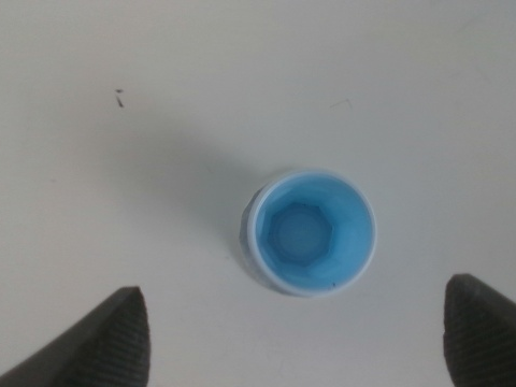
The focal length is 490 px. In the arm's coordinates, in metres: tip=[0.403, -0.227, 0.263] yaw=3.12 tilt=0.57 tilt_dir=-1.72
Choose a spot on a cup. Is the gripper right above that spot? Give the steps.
Cup: pixel (311, 228)
Going straight down, the gripper lands at: (273, 295)
Error right in the picture ≈ 0.029 m
Error up in the picture ≈ 0.046 m
Picture right, in the arm's axes = (cos(yaw), sin(yaw)) = (cos(3.12), sin(3.12)) = (-1.000, 0.022)
Picture up, in the arm's axes = (-sin(yaw), cos(yaw)) = (-0.022, -1.000)
Move = error right × picture right + error up × picture up = 0.029 × (-1.000, 0.022) + 0.046 × (-0.022, -1.000) = (-0.030, -0.045) m
Target = tip + move = (0.403, -0.227) + (-0.030, -0.045) = (0.373, -0.272) m
Length of the move = √((-0.030)² + (-0.045)²) = 0.054 m
Lined up (within 0.02 m)? 0.054 ≥ 0.02, so no
